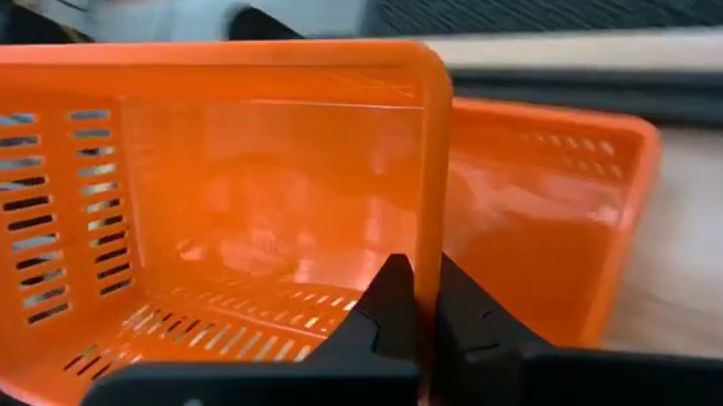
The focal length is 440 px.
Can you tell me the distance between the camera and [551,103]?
0.720ft

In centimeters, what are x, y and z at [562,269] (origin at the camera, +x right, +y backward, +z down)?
(9.6, -21.0, 3.2)

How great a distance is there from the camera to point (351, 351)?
0.062 meters

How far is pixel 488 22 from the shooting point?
0.849ft

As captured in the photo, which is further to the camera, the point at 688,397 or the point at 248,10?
the point at 248,10

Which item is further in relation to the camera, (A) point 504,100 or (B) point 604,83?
(A) point 504,100

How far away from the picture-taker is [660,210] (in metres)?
0.192

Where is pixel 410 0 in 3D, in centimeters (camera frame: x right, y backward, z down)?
(3.5, -30.6, -14.2)

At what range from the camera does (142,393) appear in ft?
0.120

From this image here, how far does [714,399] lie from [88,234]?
7.95 inches

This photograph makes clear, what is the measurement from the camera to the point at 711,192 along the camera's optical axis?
0.596 ft

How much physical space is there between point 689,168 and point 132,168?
0.789 ft

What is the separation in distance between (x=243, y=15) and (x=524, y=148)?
0.961 feet

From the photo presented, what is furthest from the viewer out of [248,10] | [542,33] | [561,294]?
[248,10]

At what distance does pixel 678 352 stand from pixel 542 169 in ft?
0.317

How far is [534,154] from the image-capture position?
220 mm

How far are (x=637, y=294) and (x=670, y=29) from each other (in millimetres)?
120

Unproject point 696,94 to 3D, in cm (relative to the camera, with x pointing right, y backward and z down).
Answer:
(13.8, -17.9, -4.5)

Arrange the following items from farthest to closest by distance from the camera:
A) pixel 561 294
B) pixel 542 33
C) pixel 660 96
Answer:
pixel 542 33 > pixel 561 294 > pixel 660 96

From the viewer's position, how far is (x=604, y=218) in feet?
0.654

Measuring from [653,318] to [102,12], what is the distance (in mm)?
3273

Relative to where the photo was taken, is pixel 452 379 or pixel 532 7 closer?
pixel 452 379

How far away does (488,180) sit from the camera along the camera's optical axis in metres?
0.238
